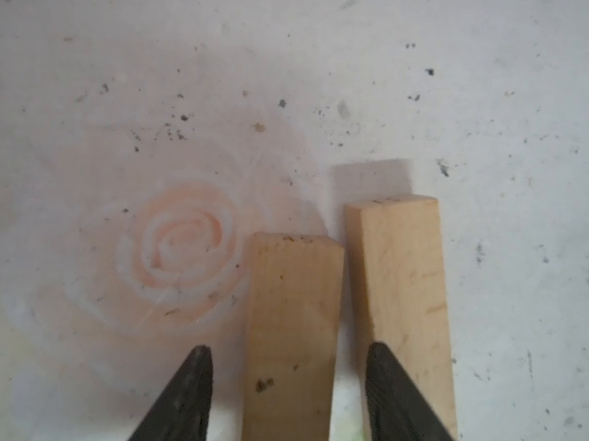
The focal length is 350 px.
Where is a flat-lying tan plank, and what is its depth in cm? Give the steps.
Position in the image: (295, 265)
Edge pixels: (246, 360), (335, 364)
Apparent size = √((335 − 246)² + (364 − 360)²) = 89 px
Physical size ≈ 2.4 cm
Depth = focal length × physical size / apparent size = 350 × 2.4 / 89 = 9.4 cm
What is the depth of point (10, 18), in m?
0.094
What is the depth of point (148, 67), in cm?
10.0
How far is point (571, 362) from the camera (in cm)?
12.7
